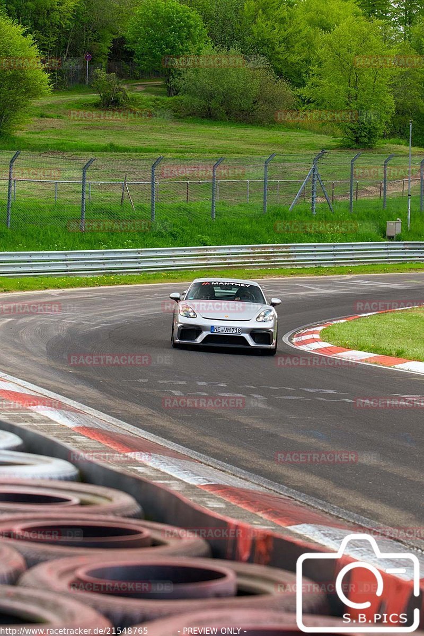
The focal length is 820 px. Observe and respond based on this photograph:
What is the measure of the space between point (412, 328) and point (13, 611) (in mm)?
15653

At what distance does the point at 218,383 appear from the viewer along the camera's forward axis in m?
10.2

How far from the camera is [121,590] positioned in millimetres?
2807

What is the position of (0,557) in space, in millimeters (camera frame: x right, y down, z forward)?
(-771, 873, 2973)

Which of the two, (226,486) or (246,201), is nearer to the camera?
(226,486)

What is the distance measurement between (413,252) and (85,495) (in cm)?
3470

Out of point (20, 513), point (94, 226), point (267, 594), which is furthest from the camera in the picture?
point (94, 226)

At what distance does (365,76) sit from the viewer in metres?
77.1

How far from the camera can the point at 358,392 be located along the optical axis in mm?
9852

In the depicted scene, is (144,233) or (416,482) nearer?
(416,482)

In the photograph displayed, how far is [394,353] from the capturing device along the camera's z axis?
45.2 feet

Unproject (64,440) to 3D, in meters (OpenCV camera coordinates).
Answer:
(-1.10, 0.91, 6.08)

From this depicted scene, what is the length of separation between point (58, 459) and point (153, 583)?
7.05ft

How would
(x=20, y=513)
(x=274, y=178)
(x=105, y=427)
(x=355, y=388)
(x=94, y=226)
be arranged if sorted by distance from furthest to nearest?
1. (x=274, y=178)
2. (x=94, y=226)
3. (x=355, y=388)
4. (x=105, y=427)
5. (x=20, y=513)

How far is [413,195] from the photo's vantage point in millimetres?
46438

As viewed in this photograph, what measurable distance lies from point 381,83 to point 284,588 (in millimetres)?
78775

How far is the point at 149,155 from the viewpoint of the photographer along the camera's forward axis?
192 ft

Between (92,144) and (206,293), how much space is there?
49879mm

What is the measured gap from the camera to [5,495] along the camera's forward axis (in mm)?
4078

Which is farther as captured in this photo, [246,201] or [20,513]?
[246,201]

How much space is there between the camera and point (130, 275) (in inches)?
1101

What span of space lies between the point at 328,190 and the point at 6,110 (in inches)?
1018

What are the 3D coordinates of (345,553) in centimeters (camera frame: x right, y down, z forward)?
(61, 108, 374)
